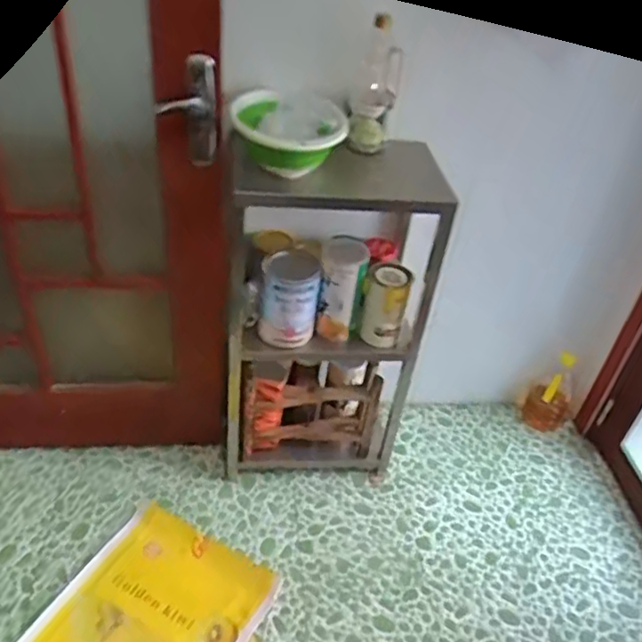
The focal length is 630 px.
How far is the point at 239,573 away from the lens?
55.56 inches

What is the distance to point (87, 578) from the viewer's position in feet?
4.323

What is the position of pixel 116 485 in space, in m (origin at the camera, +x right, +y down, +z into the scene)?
(-0.503, 0.405, 1.547)

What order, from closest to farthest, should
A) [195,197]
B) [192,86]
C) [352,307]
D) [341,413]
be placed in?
[192,86] < [195,197] < [352,307] < [341,413]

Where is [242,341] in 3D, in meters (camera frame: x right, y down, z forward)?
(-0.167, 0.042, 1.330)

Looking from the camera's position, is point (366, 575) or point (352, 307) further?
point (366, 575)

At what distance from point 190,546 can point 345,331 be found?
1.999 feet

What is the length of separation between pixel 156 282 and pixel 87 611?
0.693m

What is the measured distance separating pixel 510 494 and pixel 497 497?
0.037 meters

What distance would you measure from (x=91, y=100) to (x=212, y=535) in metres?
1.001

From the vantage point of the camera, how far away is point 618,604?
1.443 meters

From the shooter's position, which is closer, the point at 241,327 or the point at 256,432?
the point at 241,327

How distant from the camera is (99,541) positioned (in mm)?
1419

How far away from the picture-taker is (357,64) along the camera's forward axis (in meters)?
1.089

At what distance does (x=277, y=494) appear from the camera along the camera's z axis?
1.582 m

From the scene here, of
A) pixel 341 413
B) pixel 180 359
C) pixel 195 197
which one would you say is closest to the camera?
pixel 195 197

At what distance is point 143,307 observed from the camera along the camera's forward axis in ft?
4.351

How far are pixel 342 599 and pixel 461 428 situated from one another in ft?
1.986

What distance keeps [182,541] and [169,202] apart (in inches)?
30.30

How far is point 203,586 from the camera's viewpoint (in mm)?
1376

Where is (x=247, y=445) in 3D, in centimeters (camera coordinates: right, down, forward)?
(-18.0, 30.7, 154.1)

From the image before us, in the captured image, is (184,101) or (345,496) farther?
(345,496)

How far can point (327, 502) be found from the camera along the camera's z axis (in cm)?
158.3
